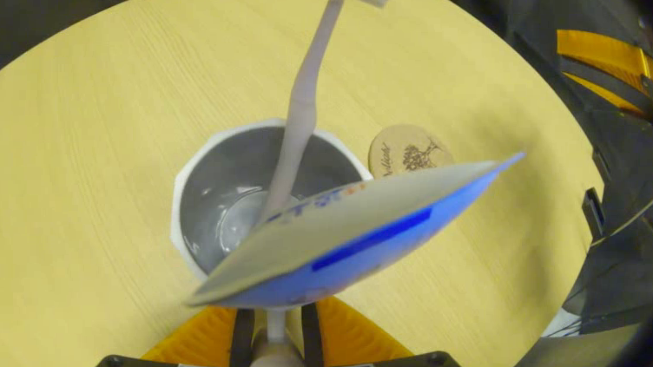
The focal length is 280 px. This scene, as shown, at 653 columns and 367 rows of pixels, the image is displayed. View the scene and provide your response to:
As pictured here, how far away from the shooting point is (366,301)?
19.7 centimetres

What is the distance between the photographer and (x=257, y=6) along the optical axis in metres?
0.314

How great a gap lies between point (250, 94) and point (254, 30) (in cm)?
12.7

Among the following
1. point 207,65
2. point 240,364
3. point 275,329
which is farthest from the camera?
point 207,65

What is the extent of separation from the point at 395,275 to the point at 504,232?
14.6 cm

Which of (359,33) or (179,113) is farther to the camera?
(359,33)

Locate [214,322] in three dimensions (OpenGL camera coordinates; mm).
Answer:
(-47, -71, -100)

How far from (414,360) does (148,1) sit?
57.0 cm

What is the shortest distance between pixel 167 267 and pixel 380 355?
0.166m

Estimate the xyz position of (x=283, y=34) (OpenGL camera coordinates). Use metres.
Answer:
(-0.045, 0.211, -0.293)

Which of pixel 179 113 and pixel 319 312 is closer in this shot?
pixel 319 312

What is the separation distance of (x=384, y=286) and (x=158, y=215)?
7.48 inches

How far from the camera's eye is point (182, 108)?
0.225m

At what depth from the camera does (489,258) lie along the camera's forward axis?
235 millimetres

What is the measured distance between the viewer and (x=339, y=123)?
25.4 cm

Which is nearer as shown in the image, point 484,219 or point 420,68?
point 484,219

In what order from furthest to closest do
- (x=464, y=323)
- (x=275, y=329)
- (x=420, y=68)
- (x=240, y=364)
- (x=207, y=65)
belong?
1. (x=420, y=68)
2. (x=207, y=65)
3. (x=464, y=323)
4. (x=275, y=329)
5. (x=240, y=364)

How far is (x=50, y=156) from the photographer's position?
17.2cm

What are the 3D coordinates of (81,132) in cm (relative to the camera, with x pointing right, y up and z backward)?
(-24.3, 5.9, -19.0)

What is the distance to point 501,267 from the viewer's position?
23.5 cm

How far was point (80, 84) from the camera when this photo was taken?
8.22 inches

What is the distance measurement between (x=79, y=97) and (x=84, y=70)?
0.191 feet

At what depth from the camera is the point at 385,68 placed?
30.2 centimetres
